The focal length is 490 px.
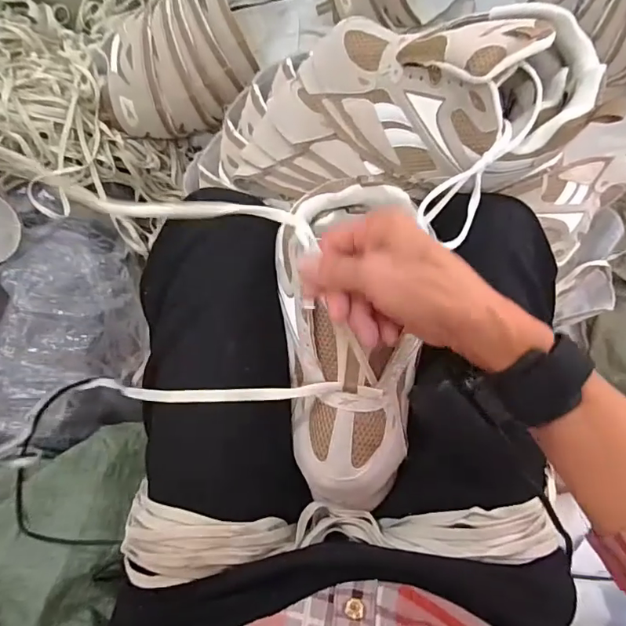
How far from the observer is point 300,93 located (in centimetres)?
46.0

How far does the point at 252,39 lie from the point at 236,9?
48 millimetres

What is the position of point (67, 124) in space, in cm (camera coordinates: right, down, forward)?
(-35.3, -27.1, 69.7)

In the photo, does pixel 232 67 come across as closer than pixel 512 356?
No

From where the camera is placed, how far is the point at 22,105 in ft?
2.164

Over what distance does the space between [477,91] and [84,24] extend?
29.46 inches

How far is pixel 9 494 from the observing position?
1.901 feet

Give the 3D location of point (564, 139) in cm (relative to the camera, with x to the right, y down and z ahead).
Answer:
(18.8, -13.0, 36.3)

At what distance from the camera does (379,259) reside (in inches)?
10.44

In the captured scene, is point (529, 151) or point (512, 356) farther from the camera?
point (529, 151)

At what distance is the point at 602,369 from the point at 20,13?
3.556 feet

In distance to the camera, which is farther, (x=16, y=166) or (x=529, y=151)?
(x=16, y=166)

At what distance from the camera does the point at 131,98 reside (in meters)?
0.707

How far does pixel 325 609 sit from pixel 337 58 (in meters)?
0.429

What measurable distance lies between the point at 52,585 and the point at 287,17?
947 millimetres

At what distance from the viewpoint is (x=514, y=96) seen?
43.8cm

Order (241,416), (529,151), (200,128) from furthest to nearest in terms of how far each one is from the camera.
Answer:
(200,128), (241,416), (529,151)

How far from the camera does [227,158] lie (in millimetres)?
597

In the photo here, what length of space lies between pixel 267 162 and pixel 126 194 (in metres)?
0.377

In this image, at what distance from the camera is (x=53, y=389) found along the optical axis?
2.043ft

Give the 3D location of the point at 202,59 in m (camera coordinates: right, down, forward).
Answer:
(-0.157, -0.362, 0.693)

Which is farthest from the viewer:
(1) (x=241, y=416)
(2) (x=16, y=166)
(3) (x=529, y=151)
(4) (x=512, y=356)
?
(2) (x=16, y=166)

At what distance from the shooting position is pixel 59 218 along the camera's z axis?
706mm
